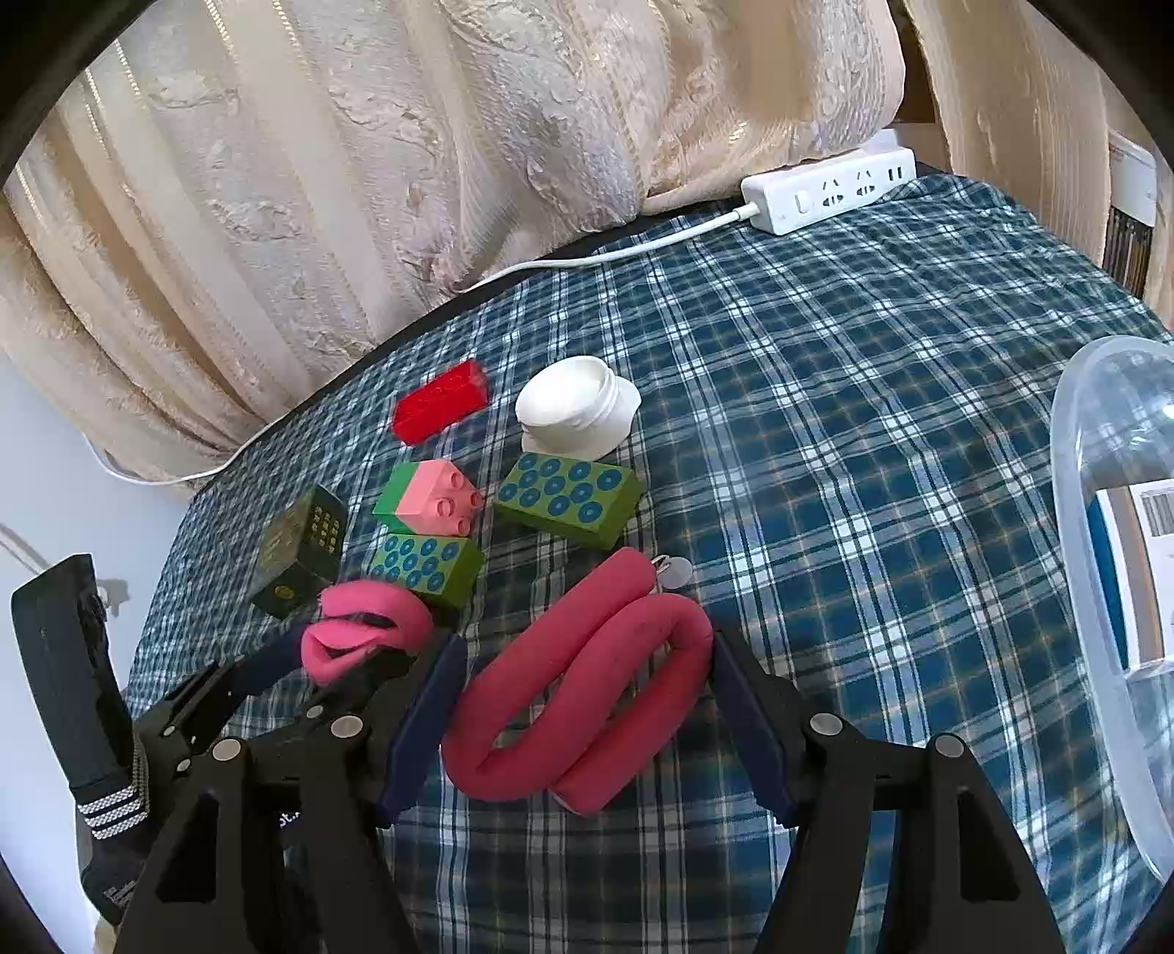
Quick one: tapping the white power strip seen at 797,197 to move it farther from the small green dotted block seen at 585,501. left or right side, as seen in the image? left
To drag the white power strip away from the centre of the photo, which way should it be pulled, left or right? right
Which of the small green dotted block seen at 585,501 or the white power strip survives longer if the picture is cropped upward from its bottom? the white power strip
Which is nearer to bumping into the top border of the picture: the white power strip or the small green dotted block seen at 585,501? the white power strip
